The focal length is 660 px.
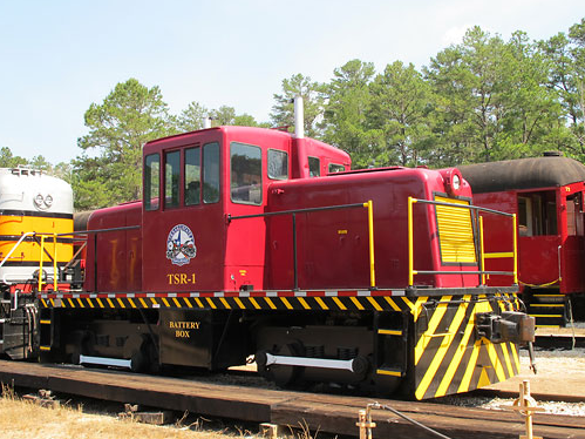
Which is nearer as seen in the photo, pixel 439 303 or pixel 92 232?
pixel 439 303

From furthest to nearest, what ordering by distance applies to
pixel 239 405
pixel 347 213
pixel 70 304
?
pixel 70 304, pixel 347 213, pixel 239 405

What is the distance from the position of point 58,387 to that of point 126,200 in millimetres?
36071

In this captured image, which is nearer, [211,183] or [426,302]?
[426,302]

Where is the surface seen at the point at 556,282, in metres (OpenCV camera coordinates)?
(5.79, 1.38, 14.32)

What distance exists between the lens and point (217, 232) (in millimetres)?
8652

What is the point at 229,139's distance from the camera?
8.65 meters

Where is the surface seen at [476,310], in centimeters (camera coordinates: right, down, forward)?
(225, 111, 799)

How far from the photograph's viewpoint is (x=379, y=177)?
812 cm

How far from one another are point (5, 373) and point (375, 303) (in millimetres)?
5834

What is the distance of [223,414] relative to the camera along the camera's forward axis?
7.12 meters

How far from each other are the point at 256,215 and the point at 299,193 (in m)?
0.79

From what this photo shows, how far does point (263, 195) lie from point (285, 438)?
347 cm

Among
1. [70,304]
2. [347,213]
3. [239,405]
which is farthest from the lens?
[70,304]

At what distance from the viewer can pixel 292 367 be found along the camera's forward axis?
8389 millimetres

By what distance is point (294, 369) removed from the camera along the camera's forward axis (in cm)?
840

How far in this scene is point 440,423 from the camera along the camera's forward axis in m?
5.76

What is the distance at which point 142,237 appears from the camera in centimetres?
973

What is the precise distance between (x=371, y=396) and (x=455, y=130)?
35.3 metres

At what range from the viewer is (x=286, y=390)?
8521 millimetres

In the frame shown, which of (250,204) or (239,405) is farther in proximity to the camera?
(250,204)

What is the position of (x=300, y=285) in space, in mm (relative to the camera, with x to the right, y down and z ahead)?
(109, 879, 8690)

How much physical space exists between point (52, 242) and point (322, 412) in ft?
29.6
